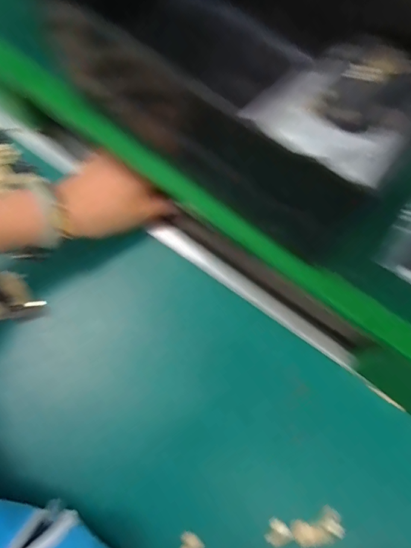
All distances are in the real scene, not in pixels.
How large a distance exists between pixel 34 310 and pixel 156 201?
0.166 meters

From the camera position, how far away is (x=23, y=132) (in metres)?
0.477

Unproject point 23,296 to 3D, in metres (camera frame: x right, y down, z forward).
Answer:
(-0.184, 0.024, 0.410)

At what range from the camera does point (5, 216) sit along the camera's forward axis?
0.347 metres

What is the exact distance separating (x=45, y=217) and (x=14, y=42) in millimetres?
219

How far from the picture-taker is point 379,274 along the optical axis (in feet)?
1.023

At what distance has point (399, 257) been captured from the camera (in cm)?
31.4

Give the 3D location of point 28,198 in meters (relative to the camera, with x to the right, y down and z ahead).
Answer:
(-0.151, -0.064, 0.348)

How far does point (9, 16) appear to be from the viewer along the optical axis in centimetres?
42.0

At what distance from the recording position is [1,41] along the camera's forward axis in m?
0.436

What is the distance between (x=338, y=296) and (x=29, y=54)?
1.373 feet

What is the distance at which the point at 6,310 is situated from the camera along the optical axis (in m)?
0.404

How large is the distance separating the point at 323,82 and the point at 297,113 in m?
0.036

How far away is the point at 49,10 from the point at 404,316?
44.6 centimetres

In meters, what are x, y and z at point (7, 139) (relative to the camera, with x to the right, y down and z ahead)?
(-0.226, -0.153, 0.471)

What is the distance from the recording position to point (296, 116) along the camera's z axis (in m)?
0.270

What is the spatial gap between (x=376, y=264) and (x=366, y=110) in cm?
11.1

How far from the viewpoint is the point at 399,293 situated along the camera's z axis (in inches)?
12.16
